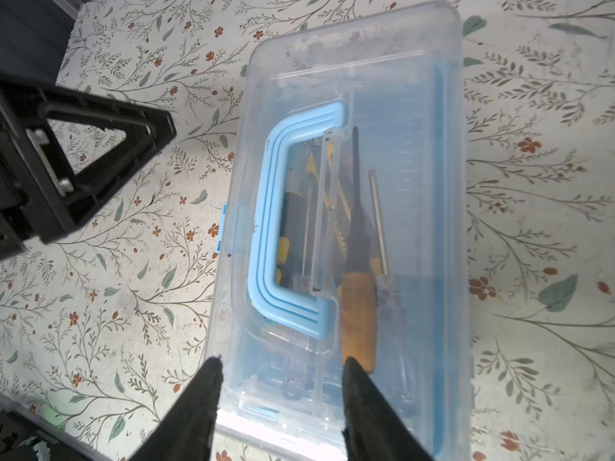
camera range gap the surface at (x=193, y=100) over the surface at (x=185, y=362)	7 centimeters
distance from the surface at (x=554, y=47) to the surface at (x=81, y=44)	75 centimeters
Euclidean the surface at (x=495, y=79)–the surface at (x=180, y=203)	37 centimeters
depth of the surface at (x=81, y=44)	47 centimeters
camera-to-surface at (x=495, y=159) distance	25 centimeters
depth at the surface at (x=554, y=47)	26 centimeters
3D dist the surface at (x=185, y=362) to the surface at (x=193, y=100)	33 centimeters
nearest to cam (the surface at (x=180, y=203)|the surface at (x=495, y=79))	the surface at (x=495, y=79)
